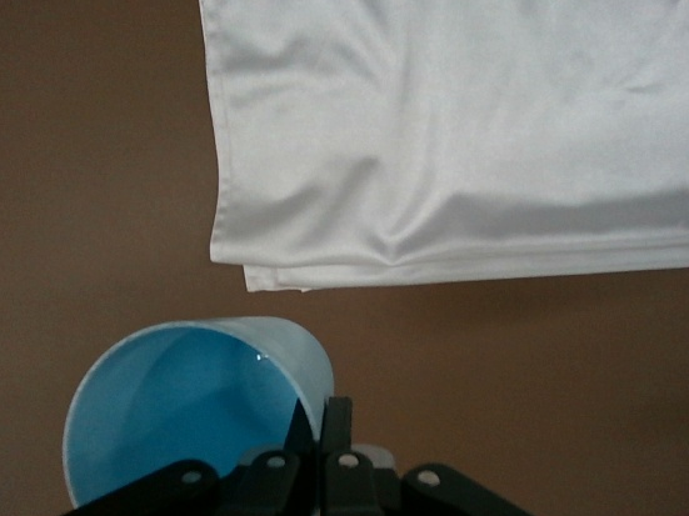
### closest to cam between the tilted blue cup at (175, 414) and the spot at pixel (245, 496)?
Depth-wise, of the tilted blue cup at (175, 414) and the spot at pixel (245, 496), the nearer is the spot at pixel (245, 496).

### How far into the scene is the spot at pixel (280, 272), counting from the camera? I need it in centimetres.
In camera coordinates, the spot at pixel (280, 272) has a depth of 37.9 centimetres.

### Estimate the camera's range to the spot at pixel (41, 76). I need it in centimetres.
The spot at pixel (41, 76) lies at roughly 39.5 centimetres from the camera.

### How far away from the viewer does the spot at pixel (28, 198) sit? I need it in centimetres.
Measured from the camera, the spot at pixel (28, 198) is 41.4 centimetres away.

